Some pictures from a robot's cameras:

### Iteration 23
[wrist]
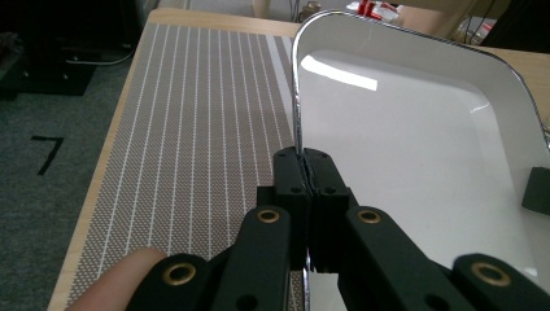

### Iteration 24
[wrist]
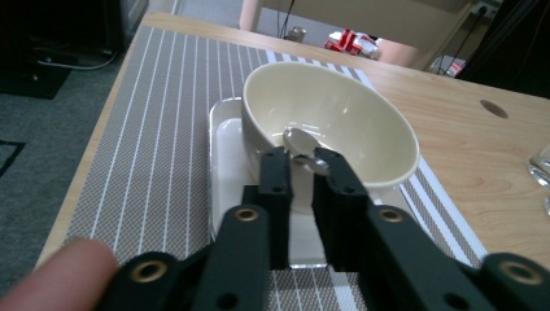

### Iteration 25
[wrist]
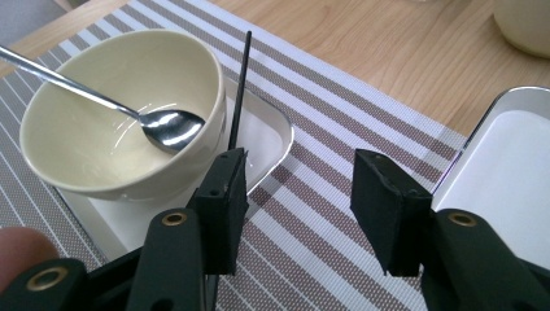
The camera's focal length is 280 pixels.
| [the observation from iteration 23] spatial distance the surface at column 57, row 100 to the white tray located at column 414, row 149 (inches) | 53 |
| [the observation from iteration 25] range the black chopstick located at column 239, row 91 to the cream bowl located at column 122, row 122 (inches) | 4 |
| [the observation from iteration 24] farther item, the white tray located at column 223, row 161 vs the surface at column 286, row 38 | surface at column 286, row 38 |
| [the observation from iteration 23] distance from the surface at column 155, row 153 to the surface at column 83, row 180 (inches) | 34 |
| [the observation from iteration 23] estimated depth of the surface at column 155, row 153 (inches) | 9 |
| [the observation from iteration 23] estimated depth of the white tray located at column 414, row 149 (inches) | 6 |
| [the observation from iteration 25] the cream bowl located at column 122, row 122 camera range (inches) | 9 |
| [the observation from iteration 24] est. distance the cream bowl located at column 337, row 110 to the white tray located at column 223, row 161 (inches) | 4 |
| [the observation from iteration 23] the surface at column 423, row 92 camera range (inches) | 7 |
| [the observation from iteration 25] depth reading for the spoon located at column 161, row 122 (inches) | 8 |
